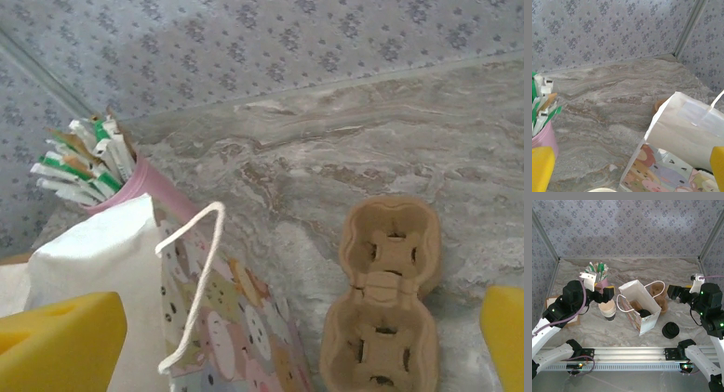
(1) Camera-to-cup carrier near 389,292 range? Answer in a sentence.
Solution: The camera sees the cup carrier near 389,292 at a depth of 14.1in.
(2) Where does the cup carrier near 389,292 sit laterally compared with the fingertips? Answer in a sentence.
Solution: The TCP must translate sideways to align with the cup carrier near 389,292, by 3.5in to the right.
